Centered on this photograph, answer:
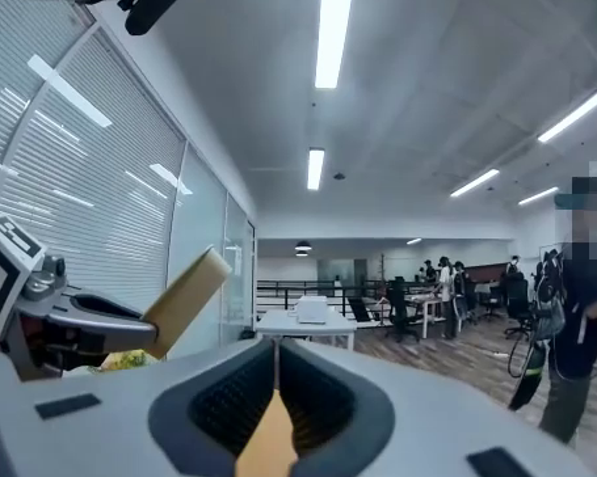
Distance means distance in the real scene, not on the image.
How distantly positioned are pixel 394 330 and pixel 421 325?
75.9cm

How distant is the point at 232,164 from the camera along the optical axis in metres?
2.809

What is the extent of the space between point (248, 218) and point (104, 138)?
3.111 metres

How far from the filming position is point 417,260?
17.464 ft

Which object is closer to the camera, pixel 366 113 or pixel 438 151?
pixel 366 113

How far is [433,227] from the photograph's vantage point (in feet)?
15.546

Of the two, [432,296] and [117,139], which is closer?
[117,139]

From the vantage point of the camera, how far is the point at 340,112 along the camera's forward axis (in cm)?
279.4

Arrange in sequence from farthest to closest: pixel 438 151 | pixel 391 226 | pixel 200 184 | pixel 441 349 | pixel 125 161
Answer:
pixel 391 226, pixel 438 151, pixel 441 349, pixel 200 184, pixel 125 161

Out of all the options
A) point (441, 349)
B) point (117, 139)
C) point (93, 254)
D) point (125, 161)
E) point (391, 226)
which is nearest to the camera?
point (93, 254)

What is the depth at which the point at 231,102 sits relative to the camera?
246.5 centimetres

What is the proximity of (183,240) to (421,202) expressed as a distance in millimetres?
5441

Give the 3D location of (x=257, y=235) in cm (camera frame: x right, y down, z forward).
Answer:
(-95.4, -7.9, 457.4)

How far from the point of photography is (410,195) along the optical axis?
4860 mm

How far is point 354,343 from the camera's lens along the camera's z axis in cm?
338.1

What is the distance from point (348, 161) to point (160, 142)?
377.9 cm

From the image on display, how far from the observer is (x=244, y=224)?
11.419ft

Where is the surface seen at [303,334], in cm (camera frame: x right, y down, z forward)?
(6.5, 94.9, 183.2)

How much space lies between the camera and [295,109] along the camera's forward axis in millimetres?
2732

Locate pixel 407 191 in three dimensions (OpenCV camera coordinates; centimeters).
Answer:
(288.1, -122.0, 488.5)

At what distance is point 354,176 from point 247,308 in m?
3.877

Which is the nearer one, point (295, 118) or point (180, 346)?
point (180, 346)

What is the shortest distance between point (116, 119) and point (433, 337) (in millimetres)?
5188
